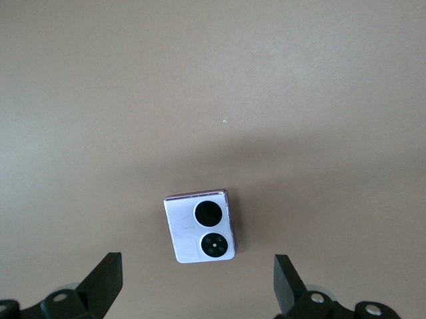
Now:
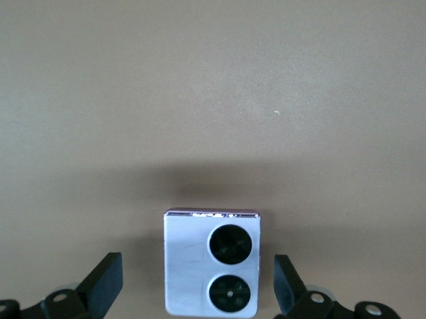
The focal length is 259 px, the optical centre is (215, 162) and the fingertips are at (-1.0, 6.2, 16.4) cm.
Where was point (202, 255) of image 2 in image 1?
[192, 223]
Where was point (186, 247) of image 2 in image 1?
[181, 219]
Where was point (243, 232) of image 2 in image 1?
[215, 204]
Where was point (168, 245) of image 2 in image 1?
[169, 220]
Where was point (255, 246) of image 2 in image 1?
[224, 212]
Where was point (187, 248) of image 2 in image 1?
[182, 220]
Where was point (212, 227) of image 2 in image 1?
[194, 204]
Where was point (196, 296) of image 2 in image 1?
[194, 249]
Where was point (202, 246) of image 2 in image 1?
[191, 217]
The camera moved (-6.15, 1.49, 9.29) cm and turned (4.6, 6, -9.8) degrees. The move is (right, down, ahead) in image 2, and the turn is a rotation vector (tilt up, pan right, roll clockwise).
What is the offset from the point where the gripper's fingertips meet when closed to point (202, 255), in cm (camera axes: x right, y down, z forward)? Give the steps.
Match in image 1: (192, 223)
Lens distortion: small
Corrected for the turn = (192, 223) rotated by (-4.6, -6, 9.8) degrees = (151, 239)
Shift in x = 151 - 202 = -51 px
Pixels from centre = 151 - 215 = -64 px
Depth = (focal length * move right - pixels from centre * move ahead) / shift = (259 * (-6.15) - (-64) * 9.29) / (-51) = (-1592.85 - (-594.56)) / (-51) = -998.29 / (-51) = 19.6 cm
Right of the camera = (x - centre x) * depth / focal length = (202 - 215) * 19.6 / 259 = -1.0 cm
Down from the camera = (y - centre y) * depth / focal length = (255 - 162) * 19.6 / 259 = 7.0 cm
Offset = (right, down, depth) - fingertips = (-1.0, 7.0, 19.6) - (-1.0, 6.2, 16.4) = (0.0, 0.8, 3.2) cm
Between the fingers? no
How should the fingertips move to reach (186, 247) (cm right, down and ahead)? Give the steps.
Match in image 1: (181, 219)
Lens distortion: small
Corrected for the turn = (181, 219) rotated by (-4.6, -6, 9.8) degrees = (141, 233)
Shift in x = 141 - 186 = -45 px
Pixels from centre = 141 - 215 = -74 px
Depth = (focal length * move right - pixels from centre * move ahead) / shift = (259 * (-6.15) - (-74) * 9.29) / (-45) = (-1592.85 - (-687.46)) / (-45) = -905.39 / (-45) = 20.1 cm
Right of the camera = (x - centre x) * depth / focal length = (186 - 215) * 20.1 / 259 = -2.3 cm
Down from the camera = (y - centre y) * depth / focal length = (247 - 162) * 20.1 / 259 = 6.6 cm
Offset = (right, down, depth) - fingertips = (-2.3, 6.6, 20.1) - (-1.0, 6.2, 16.4) = (-1.3, 0.4, 3.7) cm
Between the fingers? no
